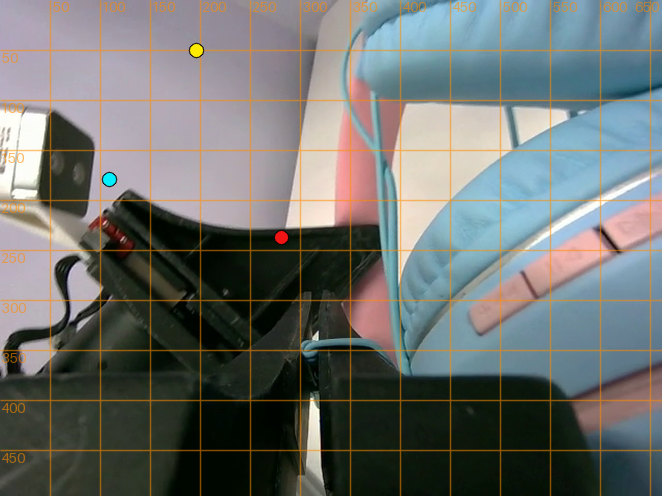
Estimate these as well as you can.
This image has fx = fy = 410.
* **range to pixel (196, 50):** 0.71 m
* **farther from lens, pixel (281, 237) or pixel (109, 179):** pixel (109, 179)
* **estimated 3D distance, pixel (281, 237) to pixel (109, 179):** 0.57 m
